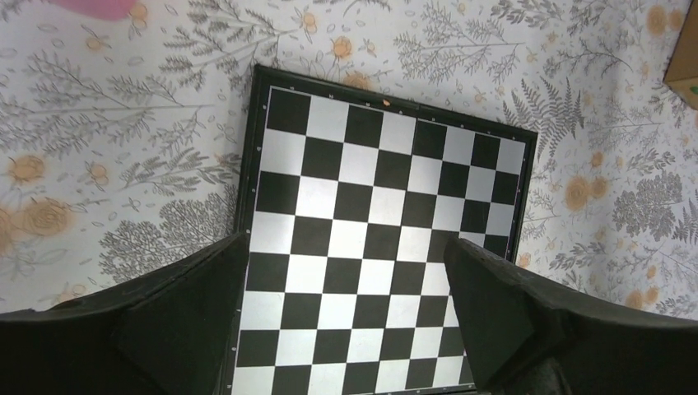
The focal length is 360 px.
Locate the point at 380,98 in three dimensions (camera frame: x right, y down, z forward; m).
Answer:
(0.028, -0.097, 0.332)

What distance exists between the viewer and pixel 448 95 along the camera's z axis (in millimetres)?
382

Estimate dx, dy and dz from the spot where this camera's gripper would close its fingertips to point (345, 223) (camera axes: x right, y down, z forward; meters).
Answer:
(-0.003, 0.002, 0.185)

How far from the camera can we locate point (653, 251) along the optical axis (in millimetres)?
536

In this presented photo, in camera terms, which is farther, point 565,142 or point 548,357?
point 565,142

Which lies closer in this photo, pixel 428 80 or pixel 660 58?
pixel 428 80

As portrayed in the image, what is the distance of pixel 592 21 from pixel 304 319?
1.630ft

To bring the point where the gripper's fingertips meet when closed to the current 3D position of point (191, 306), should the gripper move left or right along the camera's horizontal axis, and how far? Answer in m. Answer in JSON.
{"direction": "left", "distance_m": 0.042}

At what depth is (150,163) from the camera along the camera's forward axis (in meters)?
0.29

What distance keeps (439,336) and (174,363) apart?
0.35 m

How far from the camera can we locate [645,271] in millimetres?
535

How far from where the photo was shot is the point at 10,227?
265 millimetres

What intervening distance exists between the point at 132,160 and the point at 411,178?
0.817 ft

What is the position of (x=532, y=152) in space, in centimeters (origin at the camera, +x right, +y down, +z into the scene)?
(20.8, -5.6, 40.4)

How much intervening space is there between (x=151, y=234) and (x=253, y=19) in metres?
0.20

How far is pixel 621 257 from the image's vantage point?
0.51 m

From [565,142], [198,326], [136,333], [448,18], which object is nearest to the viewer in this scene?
[136,333]

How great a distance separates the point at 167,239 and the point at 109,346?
0.26m

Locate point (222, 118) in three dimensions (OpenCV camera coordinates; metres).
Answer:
(-0.112, -0.072, 0.307)

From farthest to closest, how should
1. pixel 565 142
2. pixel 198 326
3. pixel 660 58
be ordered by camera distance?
pixel 660 58, pixel 565 142, pixel 198 326

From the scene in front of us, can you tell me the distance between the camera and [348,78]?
0.34 metres

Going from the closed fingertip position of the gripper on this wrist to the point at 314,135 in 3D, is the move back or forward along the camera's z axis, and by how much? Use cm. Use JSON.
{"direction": "forward", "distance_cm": 16.6}

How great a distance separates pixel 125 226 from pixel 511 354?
1.000ft

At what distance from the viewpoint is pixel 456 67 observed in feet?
1.25

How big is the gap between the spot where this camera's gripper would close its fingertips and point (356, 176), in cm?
18.9

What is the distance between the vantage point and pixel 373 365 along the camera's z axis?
0.36 m

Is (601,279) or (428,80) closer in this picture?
(428,80)
